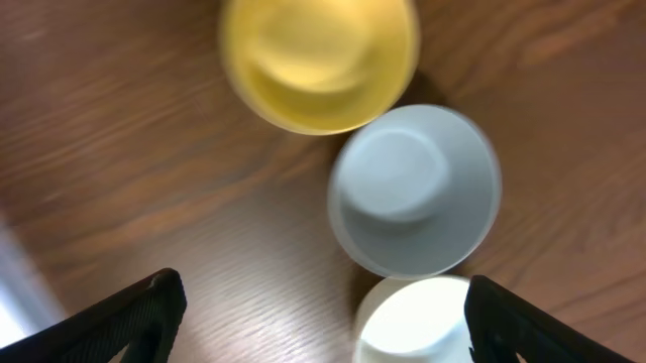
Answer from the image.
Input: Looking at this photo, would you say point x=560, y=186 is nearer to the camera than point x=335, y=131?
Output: No
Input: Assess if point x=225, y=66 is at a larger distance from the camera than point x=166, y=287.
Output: Yes
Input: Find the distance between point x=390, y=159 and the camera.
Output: Approximately 26.4 cm
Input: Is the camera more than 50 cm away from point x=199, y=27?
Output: No
